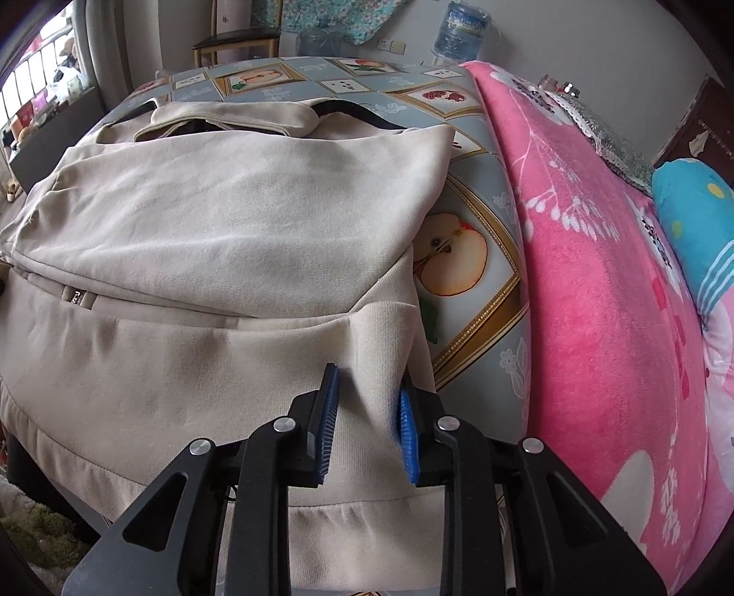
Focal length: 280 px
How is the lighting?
Soft daylight comes from the upper left, leaving the room somewhat dim.

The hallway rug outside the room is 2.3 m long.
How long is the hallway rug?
2.3 m

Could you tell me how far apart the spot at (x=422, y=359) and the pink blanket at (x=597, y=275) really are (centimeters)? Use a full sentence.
From the spot at (x=422, y=359) to the pink blanket at (x=597, y=275) it is 18.7 cm.

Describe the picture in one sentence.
A black gripper with blue pads reaches toward a folded beige garment on a table with a fruit-patterned cover, next to a bright pink blanket.

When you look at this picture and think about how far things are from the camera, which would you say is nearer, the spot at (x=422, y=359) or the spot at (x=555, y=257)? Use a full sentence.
Comparing how far the spot at (x=422, y=359) and the spot at (x=555, y=257) are from the camera, the nearer is the spot at (x=422, y=359).

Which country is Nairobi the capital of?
Kenya

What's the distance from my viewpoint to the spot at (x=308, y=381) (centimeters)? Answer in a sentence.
The distance between the camera and the spot at (x=308, y=381) comes out to 12.5 cm.

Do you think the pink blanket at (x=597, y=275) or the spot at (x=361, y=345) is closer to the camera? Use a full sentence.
Between the pink blanket at (x=597, y=275) and the spot at (x=361, y=345), the one that comes first in depth is the spot at (x=361, y=345).

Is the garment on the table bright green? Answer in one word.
No

